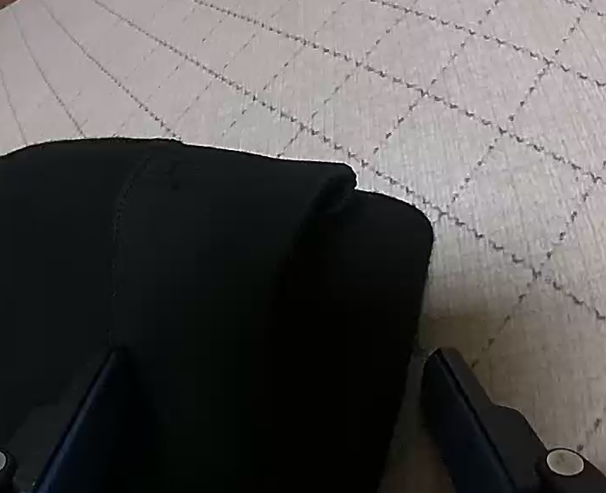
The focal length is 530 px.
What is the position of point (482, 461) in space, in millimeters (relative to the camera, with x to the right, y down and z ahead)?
(30, 36, 80)

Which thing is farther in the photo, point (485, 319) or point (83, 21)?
point (83, 21)

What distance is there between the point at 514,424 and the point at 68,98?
0.882 ft

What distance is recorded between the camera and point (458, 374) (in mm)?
97

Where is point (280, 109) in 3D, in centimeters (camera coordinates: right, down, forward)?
(-0.8, -5.2, 19.7)

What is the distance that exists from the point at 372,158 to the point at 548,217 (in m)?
0.060

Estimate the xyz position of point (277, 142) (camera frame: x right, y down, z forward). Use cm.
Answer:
(-0.9, -3.7, 18.8)

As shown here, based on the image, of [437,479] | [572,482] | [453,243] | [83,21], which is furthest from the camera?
[83,21]

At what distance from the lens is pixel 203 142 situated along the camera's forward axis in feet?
0.672

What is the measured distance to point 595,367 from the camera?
10.4 centimetres

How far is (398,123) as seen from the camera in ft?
0.558

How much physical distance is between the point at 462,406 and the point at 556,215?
66 mm

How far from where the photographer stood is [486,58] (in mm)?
169

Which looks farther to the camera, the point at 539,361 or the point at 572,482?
the point at 539,361

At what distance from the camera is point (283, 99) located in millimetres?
200

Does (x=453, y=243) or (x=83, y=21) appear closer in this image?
(x=453, y=243)

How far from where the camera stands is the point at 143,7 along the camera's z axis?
0.927ft

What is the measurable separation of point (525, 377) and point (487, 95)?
94 mm

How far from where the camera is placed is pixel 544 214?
0.430 ft

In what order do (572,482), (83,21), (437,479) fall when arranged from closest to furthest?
1. (572,482)
2. (437,479)
3. (83,21)

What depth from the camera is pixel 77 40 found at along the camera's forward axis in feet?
0.953
